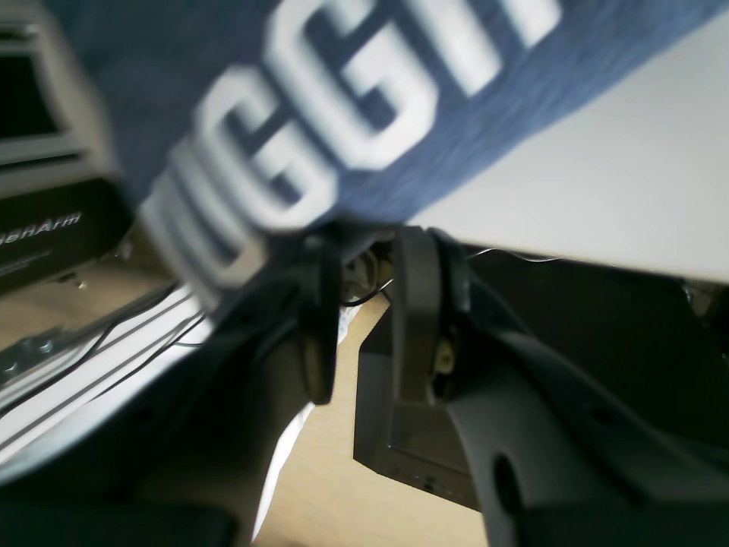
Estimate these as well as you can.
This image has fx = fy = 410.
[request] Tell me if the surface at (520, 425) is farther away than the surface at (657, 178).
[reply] No.
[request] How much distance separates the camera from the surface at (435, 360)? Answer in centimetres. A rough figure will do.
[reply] Approximately 9 cm.
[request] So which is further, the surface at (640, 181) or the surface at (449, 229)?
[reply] The surface at (449, 229).
